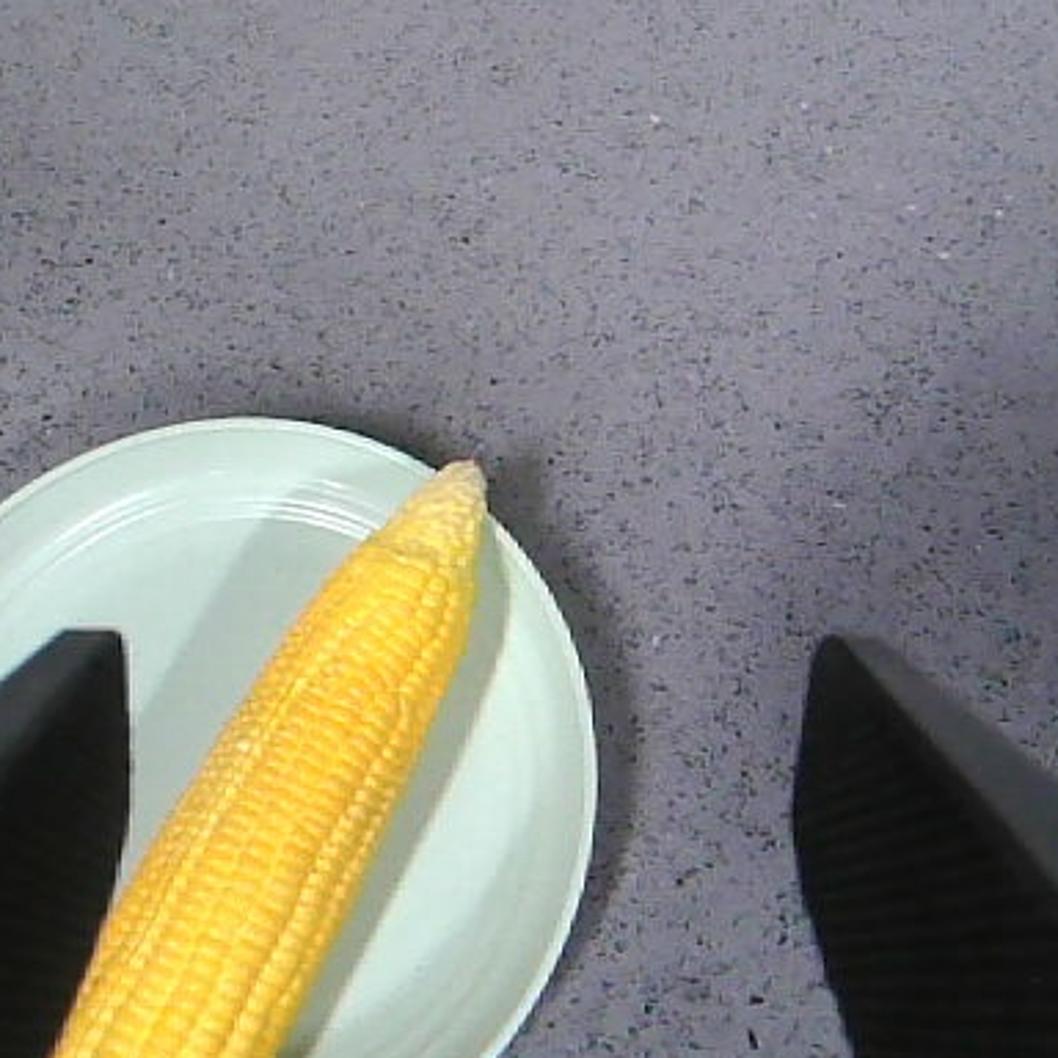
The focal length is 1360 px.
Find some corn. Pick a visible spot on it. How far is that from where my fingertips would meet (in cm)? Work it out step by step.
Where the fingertips would meet: pixel (473, 735), depth ≈ 12.0 cm
Corn: pixel (213, 943), depth ≈ 30.9 cm
Ahead = object depth − fingertip depth = 30.9 − 12.0 = 18.9 cm
Right of the fingertips ≈ -5.8 cm
Down from the fingertips ≈ 9.3 cm
Distance = √(ahead² + right² + down²) = √(18.9² + (-5.8)² + 9.3²) = 21.8 cm
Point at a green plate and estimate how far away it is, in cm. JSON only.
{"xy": [188, 538], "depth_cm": 39.7}
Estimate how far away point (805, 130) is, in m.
0.472
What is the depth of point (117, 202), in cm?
46.7
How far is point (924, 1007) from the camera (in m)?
0.093
